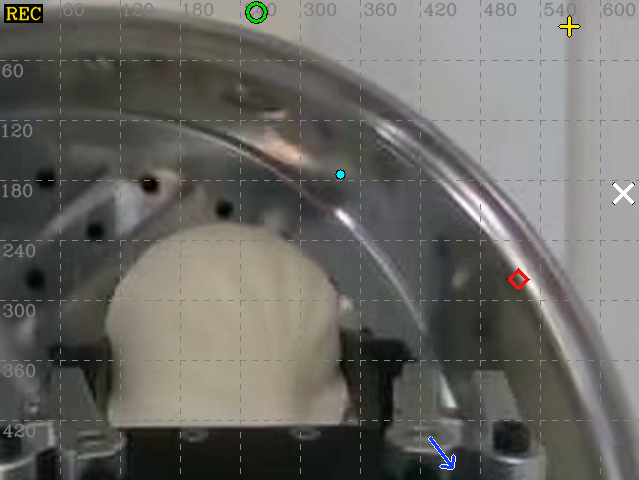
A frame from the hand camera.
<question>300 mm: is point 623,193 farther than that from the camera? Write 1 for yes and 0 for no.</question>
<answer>1</answer>
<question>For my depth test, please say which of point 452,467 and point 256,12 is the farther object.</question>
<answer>point 256,12</answer>
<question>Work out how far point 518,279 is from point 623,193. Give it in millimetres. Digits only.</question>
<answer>306</answer>
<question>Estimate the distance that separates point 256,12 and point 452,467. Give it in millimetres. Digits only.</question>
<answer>134</answer>
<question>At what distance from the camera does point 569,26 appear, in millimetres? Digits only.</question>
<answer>550</answer>
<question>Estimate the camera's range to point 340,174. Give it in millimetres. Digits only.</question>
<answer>249</answer>
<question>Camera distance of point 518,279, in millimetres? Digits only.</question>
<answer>242</answer>
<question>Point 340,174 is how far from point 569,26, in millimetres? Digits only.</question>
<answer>365</answer>
